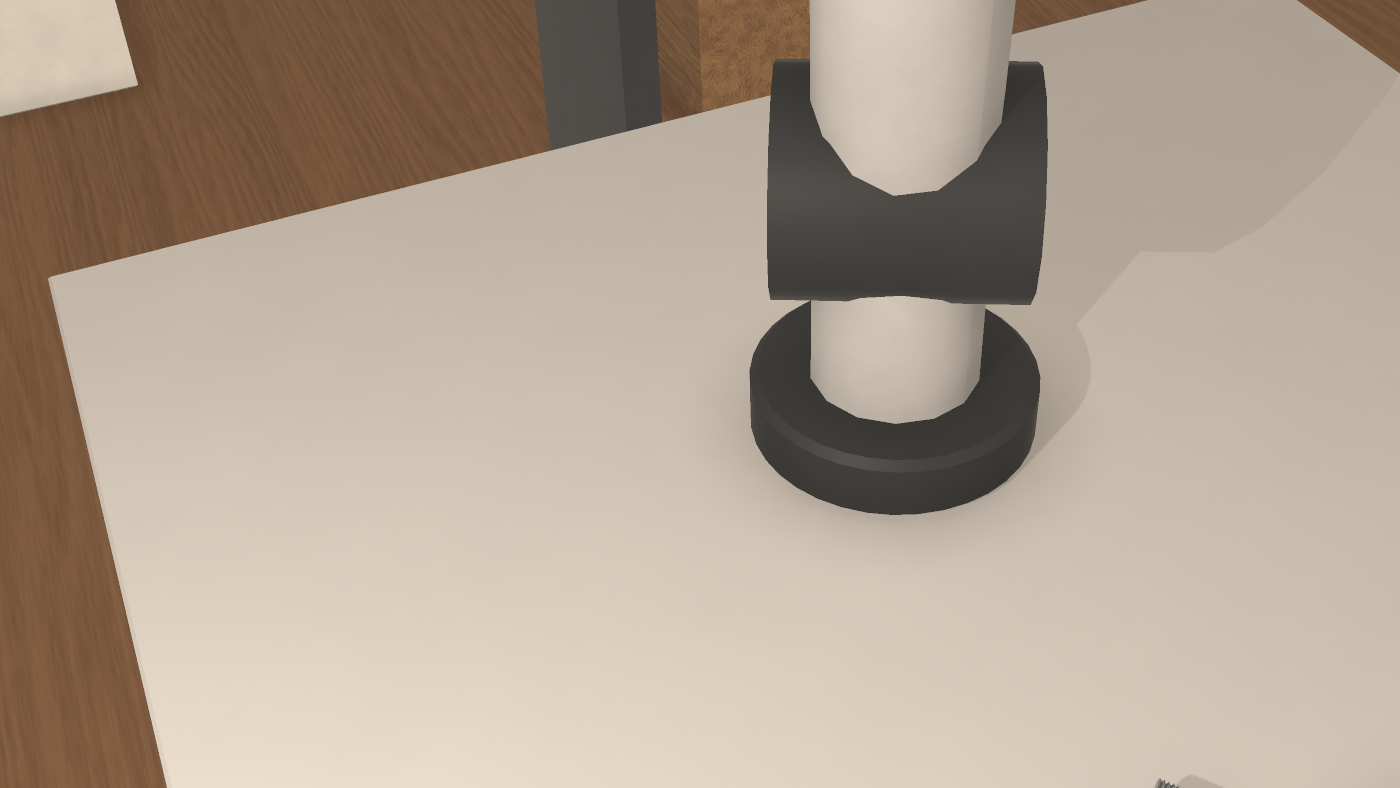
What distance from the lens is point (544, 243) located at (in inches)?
40.12

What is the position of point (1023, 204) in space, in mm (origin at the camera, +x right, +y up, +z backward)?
(134, 78, -748)

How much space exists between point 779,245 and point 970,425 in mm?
141

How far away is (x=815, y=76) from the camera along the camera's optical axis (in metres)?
0.74

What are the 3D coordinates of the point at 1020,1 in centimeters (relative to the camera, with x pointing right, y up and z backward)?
(50.0, 61.3, -282.7)

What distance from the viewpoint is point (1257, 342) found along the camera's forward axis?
0.93 meters

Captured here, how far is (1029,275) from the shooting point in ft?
2.52

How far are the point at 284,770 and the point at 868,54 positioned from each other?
374mm

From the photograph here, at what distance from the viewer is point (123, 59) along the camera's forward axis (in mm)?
2686

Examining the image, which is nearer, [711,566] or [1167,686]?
[1167,686]

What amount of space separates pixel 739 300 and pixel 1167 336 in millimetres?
225

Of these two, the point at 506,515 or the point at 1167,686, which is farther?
the point at 506,515

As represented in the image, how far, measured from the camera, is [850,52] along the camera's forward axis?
27.63 inches

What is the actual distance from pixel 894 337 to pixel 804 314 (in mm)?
104

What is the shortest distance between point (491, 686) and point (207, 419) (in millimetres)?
239

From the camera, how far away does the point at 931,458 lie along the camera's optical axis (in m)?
0.82

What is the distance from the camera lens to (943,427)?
839mm

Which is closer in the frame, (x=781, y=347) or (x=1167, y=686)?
(x=1167, y=686)

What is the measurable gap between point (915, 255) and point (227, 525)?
13.74 inches

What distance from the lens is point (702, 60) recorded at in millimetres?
2486

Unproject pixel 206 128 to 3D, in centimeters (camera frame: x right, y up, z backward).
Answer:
(-71.6, 38.5, -262.7)

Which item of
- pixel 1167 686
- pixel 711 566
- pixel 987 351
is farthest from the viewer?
pixel 987 351

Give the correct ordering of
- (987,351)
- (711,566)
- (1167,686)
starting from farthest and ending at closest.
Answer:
1. (987,351)
2. (711,566)
3. (1167,686)
